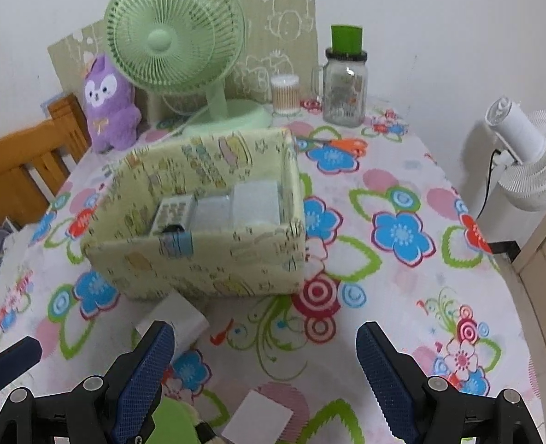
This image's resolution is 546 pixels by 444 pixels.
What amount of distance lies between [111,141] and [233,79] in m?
0.29

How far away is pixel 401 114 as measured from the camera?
621 millimetres

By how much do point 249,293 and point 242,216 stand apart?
0.269ft

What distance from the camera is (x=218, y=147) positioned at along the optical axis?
1.032 feet

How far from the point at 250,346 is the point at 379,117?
0.49m

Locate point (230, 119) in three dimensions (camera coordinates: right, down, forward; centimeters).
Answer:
(-7.7, -19.2, 50.0)

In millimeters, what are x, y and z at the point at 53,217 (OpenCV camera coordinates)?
(-399, -19, 405)

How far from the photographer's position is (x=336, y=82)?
0.44 metres

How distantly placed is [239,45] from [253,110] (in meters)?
0.19

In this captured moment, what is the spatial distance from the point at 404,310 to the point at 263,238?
16.0 cm

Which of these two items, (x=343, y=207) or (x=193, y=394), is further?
(x=343, y=207)

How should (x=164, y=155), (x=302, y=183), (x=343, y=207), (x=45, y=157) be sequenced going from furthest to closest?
(x=45, y=157) > (x=302, y=183) > (x=343, y=207) > (x=164, y=155)

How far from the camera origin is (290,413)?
6.95 inches

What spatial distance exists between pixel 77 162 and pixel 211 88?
17.13 inches

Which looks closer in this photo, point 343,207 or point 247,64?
point 343,207

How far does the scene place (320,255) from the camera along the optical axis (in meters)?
0.30

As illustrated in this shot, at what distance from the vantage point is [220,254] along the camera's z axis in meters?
0.21

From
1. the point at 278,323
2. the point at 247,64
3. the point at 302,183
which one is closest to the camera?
the point at 278,323

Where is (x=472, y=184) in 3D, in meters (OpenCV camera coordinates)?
(0.659, -0.143, 0.769)

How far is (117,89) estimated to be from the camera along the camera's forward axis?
46.1 cm

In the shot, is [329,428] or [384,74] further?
[384,74]

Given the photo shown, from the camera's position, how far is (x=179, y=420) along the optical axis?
7.07 inches

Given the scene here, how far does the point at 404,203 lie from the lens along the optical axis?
348mm
